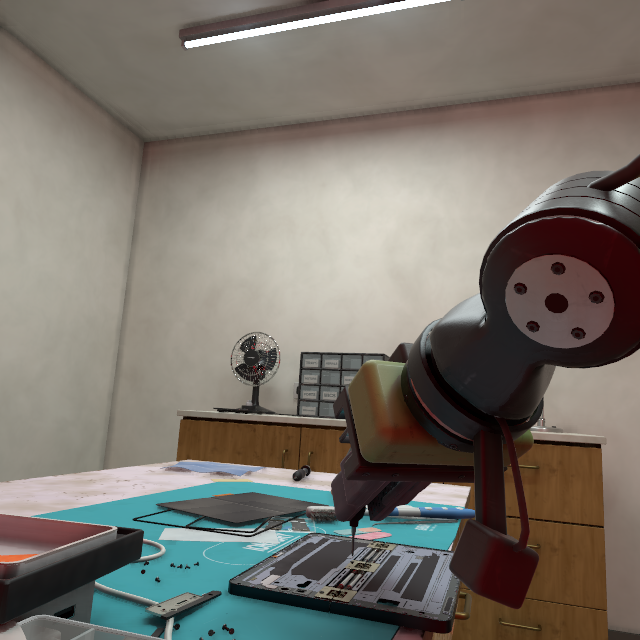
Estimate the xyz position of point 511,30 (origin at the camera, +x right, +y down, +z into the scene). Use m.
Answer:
(0.805, -1.217, 2.209)

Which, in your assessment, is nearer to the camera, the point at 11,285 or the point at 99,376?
the point at 11,285

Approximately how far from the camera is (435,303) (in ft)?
8.49

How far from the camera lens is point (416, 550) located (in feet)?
1.36

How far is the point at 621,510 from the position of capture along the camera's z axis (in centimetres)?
219.0

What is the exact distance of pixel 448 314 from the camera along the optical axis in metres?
0.25

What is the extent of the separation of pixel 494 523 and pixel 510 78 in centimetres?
274.2

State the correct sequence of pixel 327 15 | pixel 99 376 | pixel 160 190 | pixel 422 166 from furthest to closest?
1. pixel 160 190
2. pixel 99 376
3. pixel 422 166
4. pixel 327 15

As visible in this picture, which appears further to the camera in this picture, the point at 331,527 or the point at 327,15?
the point at 327,15

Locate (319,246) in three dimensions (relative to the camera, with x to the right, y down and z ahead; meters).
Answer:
(-0.003, -0.397, 2.835)

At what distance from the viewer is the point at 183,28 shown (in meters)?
2.31

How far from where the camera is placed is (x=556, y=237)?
180 millimetres

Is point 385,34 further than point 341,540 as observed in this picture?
Yes

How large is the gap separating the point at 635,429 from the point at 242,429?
165.5 centimetres

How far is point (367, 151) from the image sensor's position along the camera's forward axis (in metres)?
2.85

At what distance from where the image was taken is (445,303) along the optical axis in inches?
101.24

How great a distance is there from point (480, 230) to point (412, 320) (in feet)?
1.81

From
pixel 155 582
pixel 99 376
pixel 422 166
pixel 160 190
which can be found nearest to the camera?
pixel 155 582

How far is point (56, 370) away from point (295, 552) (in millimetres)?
2639

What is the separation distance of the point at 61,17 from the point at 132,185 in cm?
106.5

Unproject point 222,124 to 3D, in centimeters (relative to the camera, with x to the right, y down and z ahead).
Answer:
(-57.1, -114.5, 307.7)

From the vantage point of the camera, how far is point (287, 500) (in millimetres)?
623

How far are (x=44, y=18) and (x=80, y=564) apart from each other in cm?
275.5
